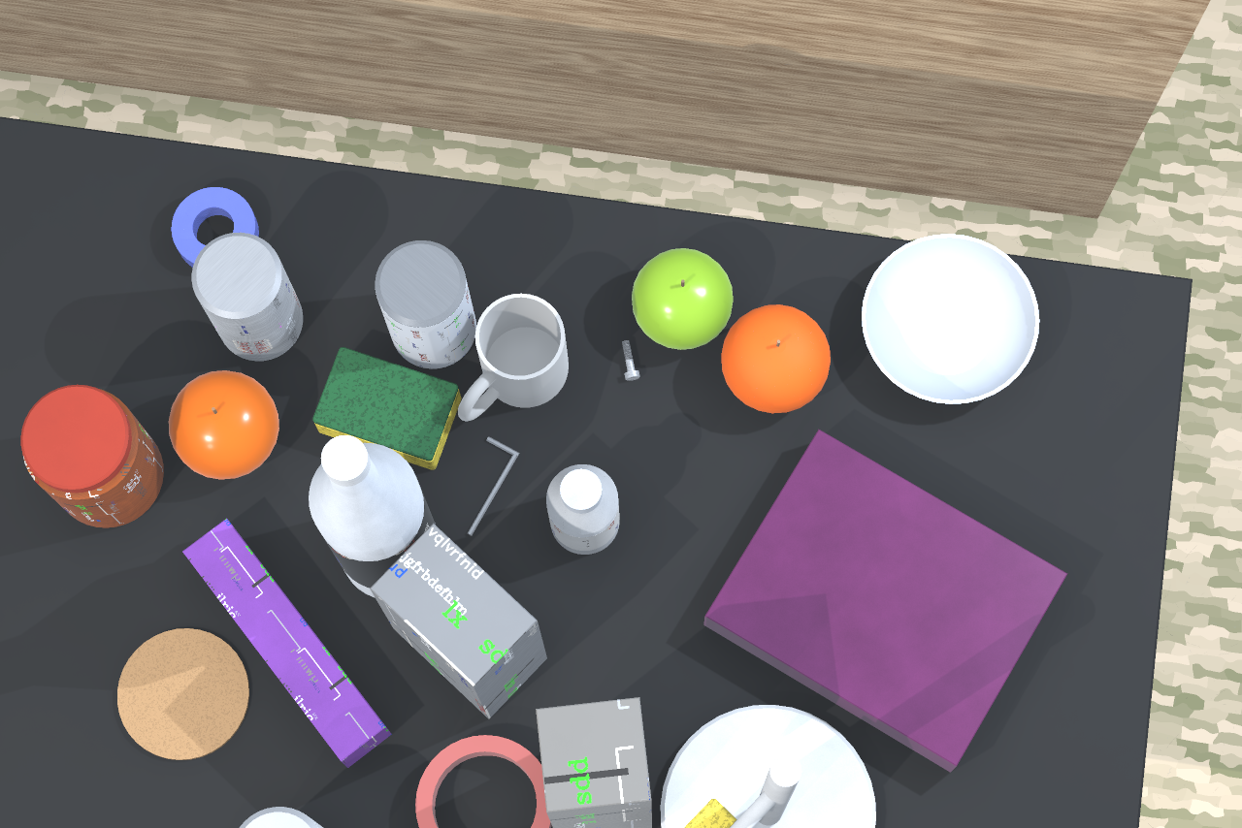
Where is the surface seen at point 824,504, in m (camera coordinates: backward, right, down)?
(-1.902, 0.150, 0.067)

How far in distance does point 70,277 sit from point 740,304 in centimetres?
52.0

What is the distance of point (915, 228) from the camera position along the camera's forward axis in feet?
8.880

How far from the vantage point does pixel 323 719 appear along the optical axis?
1865 millimetres

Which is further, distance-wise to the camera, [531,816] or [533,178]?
[533,178]

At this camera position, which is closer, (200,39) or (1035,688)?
(1035,688)

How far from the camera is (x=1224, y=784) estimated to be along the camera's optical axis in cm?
255.8

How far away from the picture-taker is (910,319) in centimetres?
197.5

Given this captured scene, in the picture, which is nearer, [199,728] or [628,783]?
[628,783]

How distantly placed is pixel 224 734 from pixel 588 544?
0.303 m

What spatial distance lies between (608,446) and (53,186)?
483 mm

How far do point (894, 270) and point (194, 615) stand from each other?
590mm

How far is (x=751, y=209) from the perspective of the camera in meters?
2.714

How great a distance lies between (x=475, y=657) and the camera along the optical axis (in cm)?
175.0

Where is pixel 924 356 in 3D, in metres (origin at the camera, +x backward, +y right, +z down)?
(-1.967, 0.232, -0.044)

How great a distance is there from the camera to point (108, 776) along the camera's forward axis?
6.234 feet

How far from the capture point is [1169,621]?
260.0cm
